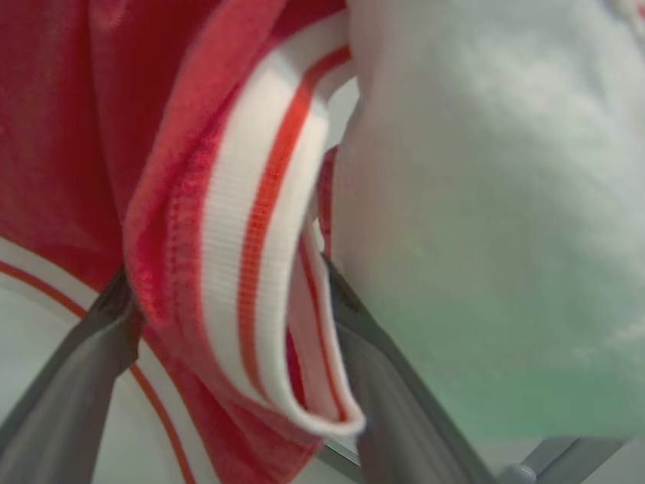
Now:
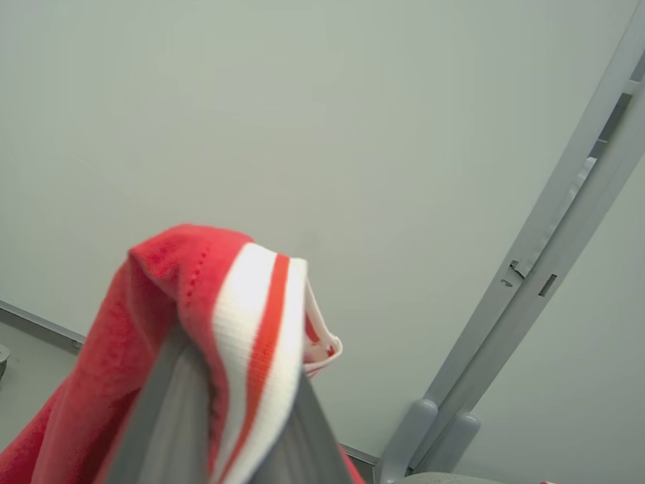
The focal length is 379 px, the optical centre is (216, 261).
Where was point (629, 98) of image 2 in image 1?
out of view
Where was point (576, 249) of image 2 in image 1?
out of view
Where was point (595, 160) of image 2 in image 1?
out of view
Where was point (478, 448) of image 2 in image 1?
out of view
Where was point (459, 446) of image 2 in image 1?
out of view
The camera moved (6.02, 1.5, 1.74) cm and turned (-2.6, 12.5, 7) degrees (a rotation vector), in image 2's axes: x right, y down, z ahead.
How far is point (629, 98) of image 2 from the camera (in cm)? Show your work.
Same point in image 1: out of view, so can't triangulate
Depth ≈ 44.8 cm
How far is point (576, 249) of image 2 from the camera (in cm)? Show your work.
Same point in image 1: out of view, so can't triangulate
Depth ≈ 50.2 cm
